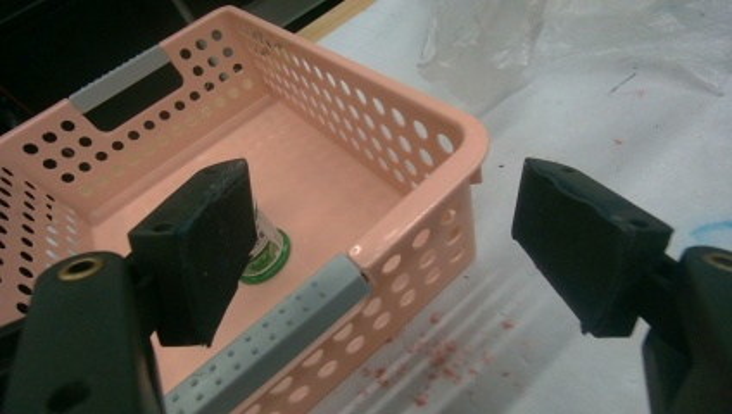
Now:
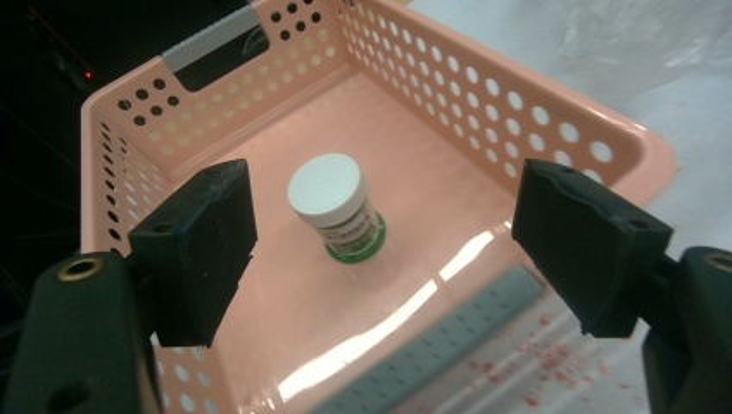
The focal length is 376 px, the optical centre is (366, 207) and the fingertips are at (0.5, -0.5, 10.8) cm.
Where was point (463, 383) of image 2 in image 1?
[356, 392]
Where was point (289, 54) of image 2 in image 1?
[205, 88]
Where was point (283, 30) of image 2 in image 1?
[196, 66]
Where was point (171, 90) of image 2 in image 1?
[82, 131]
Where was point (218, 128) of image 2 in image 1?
[138, 166]
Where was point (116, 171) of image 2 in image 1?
[15, 215]
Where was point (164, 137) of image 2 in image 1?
[79, 178]
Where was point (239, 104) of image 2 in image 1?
[158, 141]
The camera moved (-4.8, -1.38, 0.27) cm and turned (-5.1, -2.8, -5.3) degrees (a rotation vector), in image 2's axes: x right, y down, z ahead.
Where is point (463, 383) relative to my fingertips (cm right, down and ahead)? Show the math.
In image 1: (356, 392)
Lens distortion: small
With the camera's turn undone = (356, 392) rotated by (5.1, 2.8, 5.3) degrees = (360, 351)
Shift in x = 360 - 463 = -103 px
Pixels from centre = 360 - 366 = -6 px
Depth = (focal length × move right - pixels from centre × move ahead) / shift = (376 × (-4.8) - (-6) × 0.27) / (-103) = (-1804.8 - (-1.62)) / (-103) = -1803.18 / (-103) = 17.5 cm
Right of the camera = (x - centre x) × depth / focal length = (463 - 366) × 17.5 / 376 = 4.5 cm
Down from the camera = (y - centre y) × depth / focal length = (383 - 207) × 17.5 / 376 = 8.2 cm
From the fingertips = (right, down, depth) - fingertips = (4.5, 8.2, 17.5) - (0.5, -0.5, 10.8) = (4.0, 8.7, 6.7) cm
Between the fingers? no
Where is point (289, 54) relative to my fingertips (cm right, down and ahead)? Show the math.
In image 1: (205, 88)
Lens distortion: small
With the camera's turn undone = (205, 88) rotated by (5.1, 2.8, 5.3) degrees = (235, 39)
Shift in x = 235 - 289 = -54 px
Pixels from centre = 235 - 366 = -131 px
Depth = (focal length × move right - pixels from centre × move ahead) / shift = (376 × (-4.8) - (-131) × 0.27) / (-54) = (-1804.8 - (-35.37)) / (-54) = -1769.43 / (-54) = 32.8 cm
Right of the camera ≈ -6.8 cm
Down from the camera ≈ -13.5 cm
From the fingertips = (right, down, depth) - fingertips = (-6.8, -13.5, 32.8) - (0.5, -0.5, 10.8) = (-7.3, -13.0, 22.0) cm
Between the fingers? no
